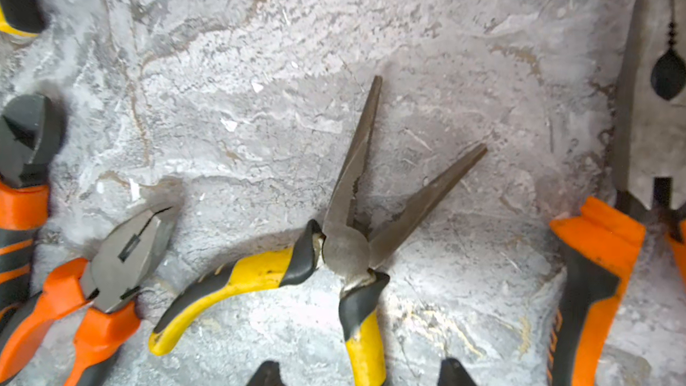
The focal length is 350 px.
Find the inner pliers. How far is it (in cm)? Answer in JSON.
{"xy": [100, 281], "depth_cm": 15.6}
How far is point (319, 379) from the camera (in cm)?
15.7
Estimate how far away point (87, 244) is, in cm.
17.7
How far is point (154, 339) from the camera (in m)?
0.155
